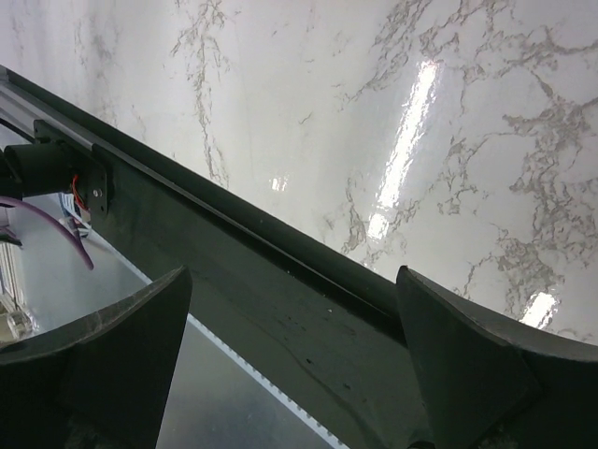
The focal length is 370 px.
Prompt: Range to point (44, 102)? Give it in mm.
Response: 516 mm

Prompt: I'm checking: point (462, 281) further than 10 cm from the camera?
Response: yes

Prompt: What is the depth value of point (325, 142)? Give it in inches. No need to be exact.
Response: 9 in

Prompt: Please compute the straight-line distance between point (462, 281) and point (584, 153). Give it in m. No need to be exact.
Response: 0.09 m

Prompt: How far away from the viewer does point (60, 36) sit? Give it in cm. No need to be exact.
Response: 42 cm

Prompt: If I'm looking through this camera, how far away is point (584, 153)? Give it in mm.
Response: 161 mm

